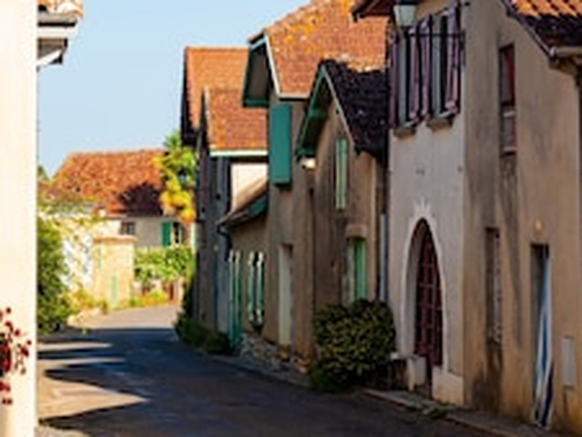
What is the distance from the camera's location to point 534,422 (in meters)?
21.0

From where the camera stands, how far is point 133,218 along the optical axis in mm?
79452

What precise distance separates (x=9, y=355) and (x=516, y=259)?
12.4 metres

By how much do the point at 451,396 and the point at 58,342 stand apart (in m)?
24.2

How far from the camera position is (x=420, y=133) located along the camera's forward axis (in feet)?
87.6

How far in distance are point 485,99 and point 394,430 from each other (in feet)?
14.0

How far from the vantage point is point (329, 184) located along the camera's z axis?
1302 inches

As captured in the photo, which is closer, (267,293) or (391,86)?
(391,86)

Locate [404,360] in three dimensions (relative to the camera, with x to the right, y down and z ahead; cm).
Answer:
(165, 206, 2772)

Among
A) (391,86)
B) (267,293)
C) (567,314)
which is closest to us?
(567,314)

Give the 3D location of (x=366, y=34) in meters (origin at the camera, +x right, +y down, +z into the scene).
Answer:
(1.48, -3.61, 37.60)

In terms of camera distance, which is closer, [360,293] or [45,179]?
[360,293]

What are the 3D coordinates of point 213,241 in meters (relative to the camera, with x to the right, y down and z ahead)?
(-1.95, 0.58, 48.63)

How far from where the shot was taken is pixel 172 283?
243 feet

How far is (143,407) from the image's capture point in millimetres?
24683

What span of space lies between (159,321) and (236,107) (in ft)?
63.0

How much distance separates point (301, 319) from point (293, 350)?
4.28 feet

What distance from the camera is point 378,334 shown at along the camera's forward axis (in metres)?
28.3

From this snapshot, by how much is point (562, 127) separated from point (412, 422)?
457cm

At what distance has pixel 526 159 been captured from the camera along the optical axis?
2135cm

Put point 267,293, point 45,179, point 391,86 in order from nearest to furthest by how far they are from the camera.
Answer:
point 391,86 < point 267,293 < point 45,179

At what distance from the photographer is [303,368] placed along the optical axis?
115ft

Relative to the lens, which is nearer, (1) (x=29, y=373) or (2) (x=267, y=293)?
(1) (x=29, y=373)
